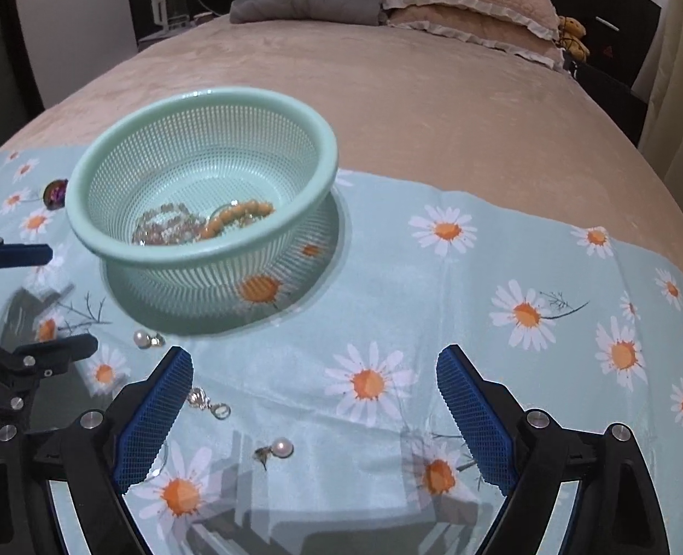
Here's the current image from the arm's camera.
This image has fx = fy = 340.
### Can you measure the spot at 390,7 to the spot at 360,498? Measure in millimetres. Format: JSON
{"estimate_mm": 1327}

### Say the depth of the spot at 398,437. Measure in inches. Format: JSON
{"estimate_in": 7.0}

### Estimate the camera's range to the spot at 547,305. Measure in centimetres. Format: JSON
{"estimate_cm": 23.0}

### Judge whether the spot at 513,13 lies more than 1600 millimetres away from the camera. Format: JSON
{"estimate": false}

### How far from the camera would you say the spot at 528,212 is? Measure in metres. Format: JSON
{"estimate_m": 0.300}

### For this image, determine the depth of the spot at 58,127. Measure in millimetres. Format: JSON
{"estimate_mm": 423}

